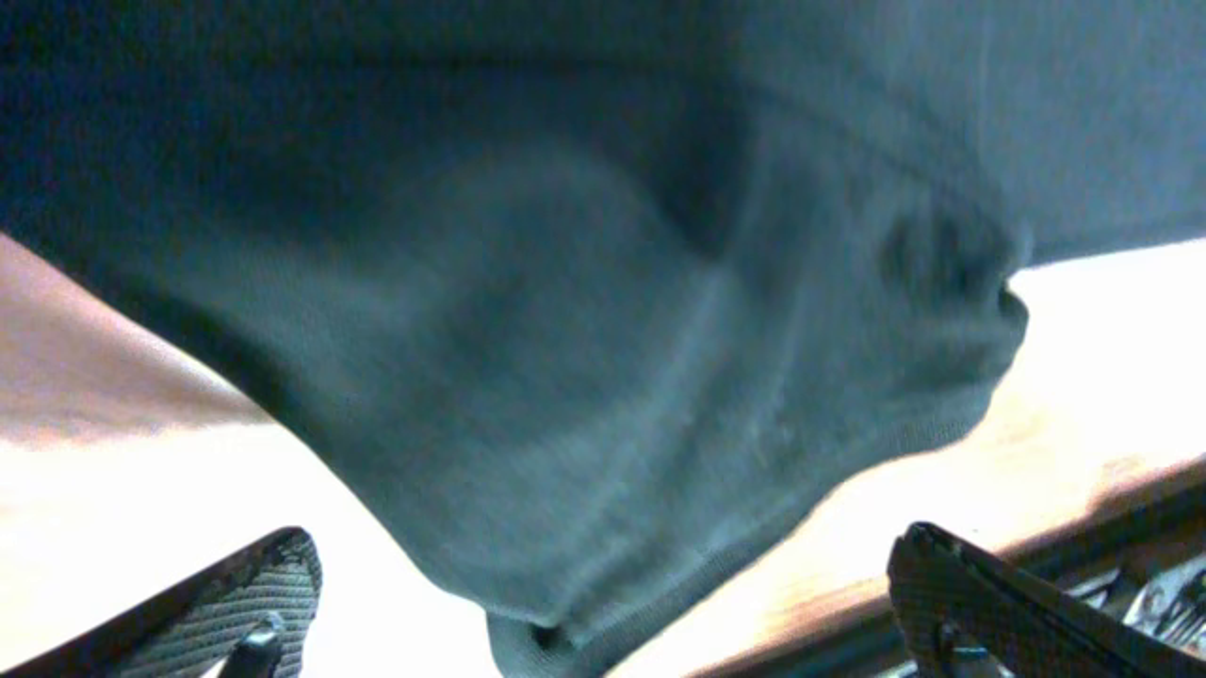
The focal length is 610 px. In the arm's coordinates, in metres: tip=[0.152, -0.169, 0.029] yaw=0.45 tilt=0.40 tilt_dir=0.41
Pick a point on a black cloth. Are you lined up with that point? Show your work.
Black cloth: at (588, 247)
Where the gripper would land: (530, 421)
Error right in the image ≈ 0.014 m
Error up in the image ≈ 0.034 m
Image right, in the arm's axes = (cos(yaw), sin(yaw)) = (cos(0.45), sin(0.45)) = (0.900, 0.435)
Image up, in the arm's axes = (-sin(yaw), cos(yaw)) = (-0.435, 0.900)
Move = error right × image right + error up × image up = 0.014 × (0.900, 0.435) + 0.034 × (-0.435, 0.900) = (-0.002, 0.037) m
Target = tip + move = (0.152, -0.169) + (-0.002, 0.037) = (0.150, -0.132) m
Distance to move = √((-0.002)² + 0.037²) = 0.037 m
Lined up (within 0.02 m)? 0.037 ≥ 0.02, so no
